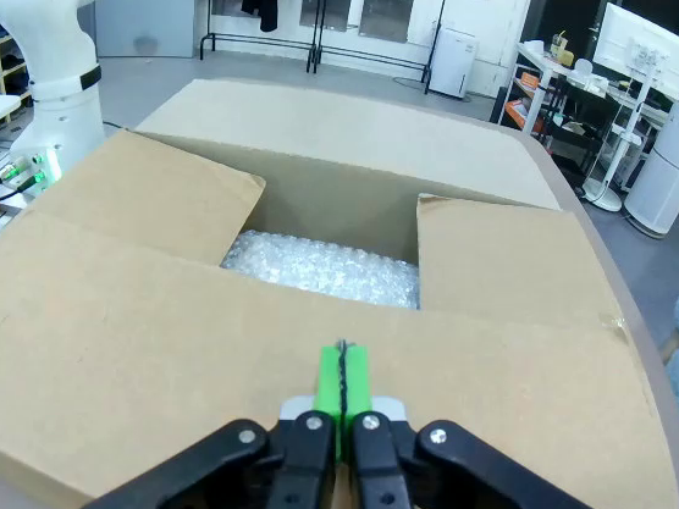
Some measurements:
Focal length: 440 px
Prompt: Where along the depth axis is point (634, 45), counting from the camera, in cm? Just the number.
Response: 205

Prompt: is point (592, 106) closer than 560cm to the camera
Yes or no?
Response: yes

Prompt: Estimate the camera's range to point (233, 93). In cm, please. Just the number.
Response: 38

Prompt: How far is point (640, 32) from where the picture was taken, in cm? Just the number.
Response: 200

Prompt: How far back from the lens is point (577, 76), in cm? Just the number.
Response: 232

Prompt: How far from the camera would you say point (616, 99) is, in cm? Just the number.
Response: 232

Prompt: Estimate the camera's range to point (415, 59). In cm, please. Just the number.
Response: 371

